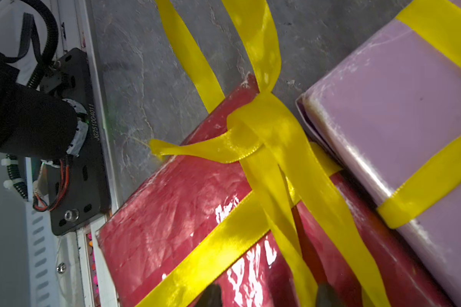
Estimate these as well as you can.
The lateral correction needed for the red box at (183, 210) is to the left.
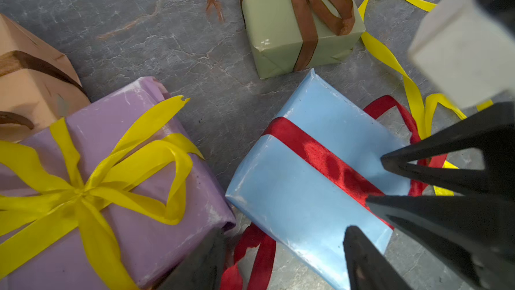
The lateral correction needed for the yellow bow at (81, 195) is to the left.
